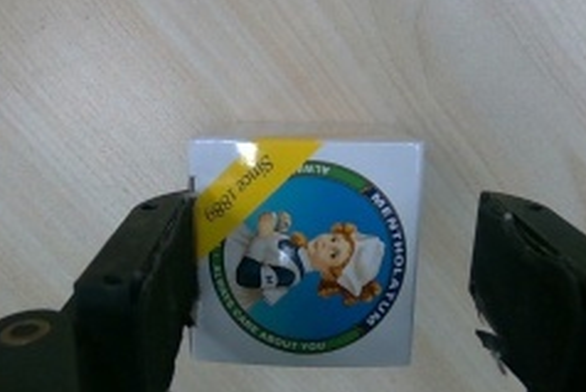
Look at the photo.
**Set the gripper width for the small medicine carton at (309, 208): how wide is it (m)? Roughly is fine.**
~0.03 m.

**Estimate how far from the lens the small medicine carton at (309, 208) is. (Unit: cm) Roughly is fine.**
~8 cm.

